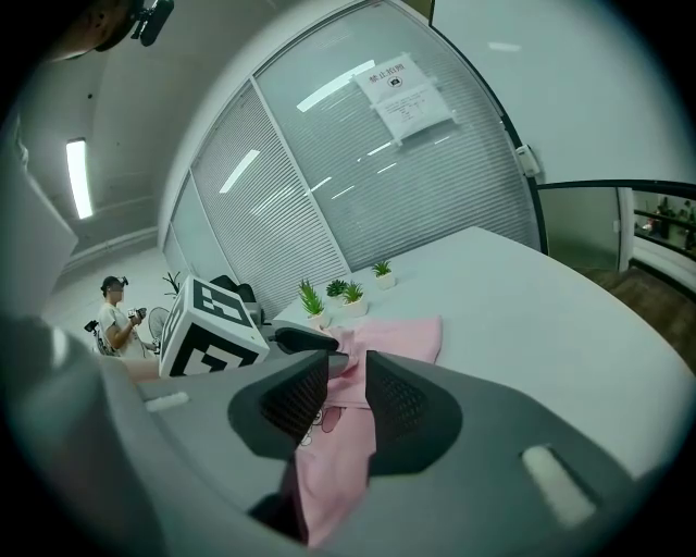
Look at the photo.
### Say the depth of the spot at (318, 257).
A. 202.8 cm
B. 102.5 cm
B

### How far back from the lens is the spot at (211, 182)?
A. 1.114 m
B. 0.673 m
A

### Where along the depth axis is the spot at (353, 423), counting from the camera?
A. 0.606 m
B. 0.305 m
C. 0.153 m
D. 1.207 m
C

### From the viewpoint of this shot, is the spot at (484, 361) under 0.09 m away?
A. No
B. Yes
A

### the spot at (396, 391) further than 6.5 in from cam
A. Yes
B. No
B

